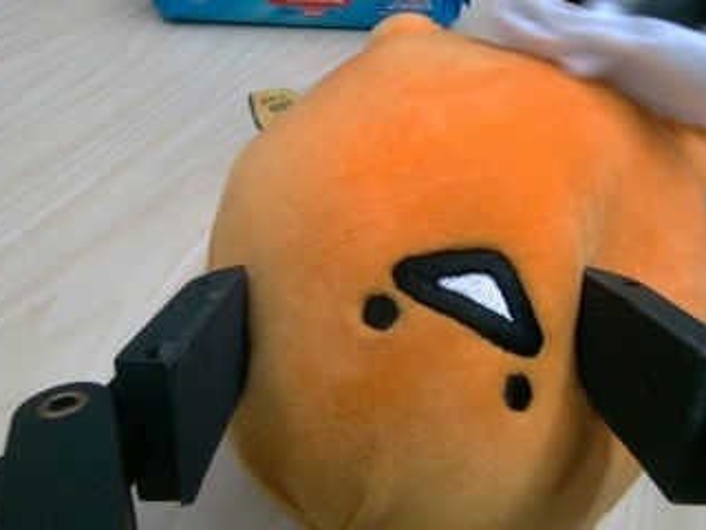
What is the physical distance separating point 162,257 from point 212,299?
4.77 inches

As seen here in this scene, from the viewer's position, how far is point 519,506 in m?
0.079

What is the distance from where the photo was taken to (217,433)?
0.252ft

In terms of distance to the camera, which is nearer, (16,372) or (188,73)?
(16,372)

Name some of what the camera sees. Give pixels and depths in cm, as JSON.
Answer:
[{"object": "plush toy", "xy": [451, 299], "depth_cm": 8.0}]

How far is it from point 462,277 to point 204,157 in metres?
0.178

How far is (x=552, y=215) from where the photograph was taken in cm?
8.3

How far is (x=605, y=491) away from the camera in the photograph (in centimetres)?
8.8

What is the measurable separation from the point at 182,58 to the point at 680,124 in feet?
0.871

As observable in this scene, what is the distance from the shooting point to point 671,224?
0.306ft

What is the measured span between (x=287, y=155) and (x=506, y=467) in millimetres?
67

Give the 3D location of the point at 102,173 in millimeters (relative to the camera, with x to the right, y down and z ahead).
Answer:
(-111, -41, 214)

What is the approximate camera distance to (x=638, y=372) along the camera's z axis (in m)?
0.073

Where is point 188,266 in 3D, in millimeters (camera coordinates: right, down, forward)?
(-63, 0, 185)

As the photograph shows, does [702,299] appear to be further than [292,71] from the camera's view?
No

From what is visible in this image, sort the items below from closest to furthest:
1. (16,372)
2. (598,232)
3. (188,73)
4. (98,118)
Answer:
(598,232) < (16,372) < (98,118) < (188,73)

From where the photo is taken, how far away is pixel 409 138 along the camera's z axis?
0.086 metres

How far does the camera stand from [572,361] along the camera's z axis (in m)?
0.085
